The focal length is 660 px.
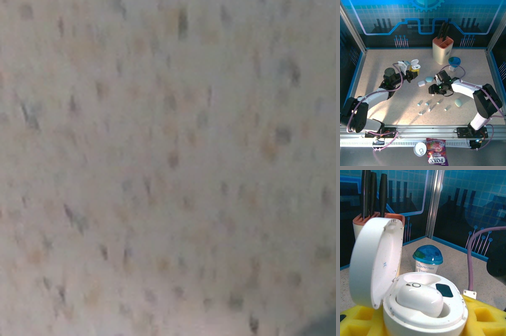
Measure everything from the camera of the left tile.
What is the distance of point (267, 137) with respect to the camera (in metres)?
0.120

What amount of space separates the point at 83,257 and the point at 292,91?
53 mm

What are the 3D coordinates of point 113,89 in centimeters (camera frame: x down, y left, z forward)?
(-1.5, 1.1, 13.1)

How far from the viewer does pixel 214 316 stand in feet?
0.410

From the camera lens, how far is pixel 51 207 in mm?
138

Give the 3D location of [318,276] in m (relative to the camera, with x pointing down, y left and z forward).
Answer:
(0.019, -0.026, 0.117)

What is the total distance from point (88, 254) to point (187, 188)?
0.085ft

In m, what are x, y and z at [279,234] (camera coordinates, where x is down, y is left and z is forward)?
(0.012, -0.020, 0.120)

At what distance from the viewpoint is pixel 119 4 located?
0.425 ft

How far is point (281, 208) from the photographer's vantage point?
0.391 ft

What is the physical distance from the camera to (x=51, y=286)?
5.47 inches

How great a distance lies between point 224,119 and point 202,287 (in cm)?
3.2

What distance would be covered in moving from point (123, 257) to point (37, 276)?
0.071ft

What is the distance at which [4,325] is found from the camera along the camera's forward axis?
0.475 feet

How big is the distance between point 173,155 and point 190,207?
0.010m

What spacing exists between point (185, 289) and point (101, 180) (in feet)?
0.091

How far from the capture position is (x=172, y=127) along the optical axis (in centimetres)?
12.7

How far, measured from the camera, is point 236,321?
12.3cm
